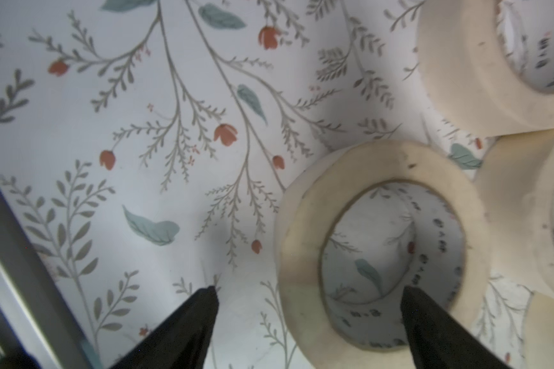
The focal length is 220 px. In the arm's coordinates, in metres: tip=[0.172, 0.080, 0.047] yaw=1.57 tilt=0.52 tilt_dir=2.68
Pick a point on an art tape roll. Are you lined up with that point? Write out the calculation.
Art tape roll: at (333, 183)
Spot straight below the gripper: (306, 298)
Gap right in the picture ≈ 0.012 m
Gap up in the picture ≈ 0.047 m
Picture right, in the arm's axes = (cos(yaw), sin(yaw)) = (cos(1.57), sin(1.57)) = (0.001, 1.000)
Picture up, in the arm's axes = (-sin(yaw), cos(yaw)) = (-1.000, 0.001)
Move = gap right × picture right + gap up × picture up = 0.012 × (0.001, 1.000) + 0.047 × (-1.000, 0.001) = (-0.047, 0.012) m
Goal = tip + move = (0.172, 0.080) + (-0.047, 0.012) = (0.125, 0.092) m
Distance to move = √((-0.047)² + 0.012²) = 0.049 m
Lined up (within 0.02 m)? 0.049 ≥ 0.02, so no
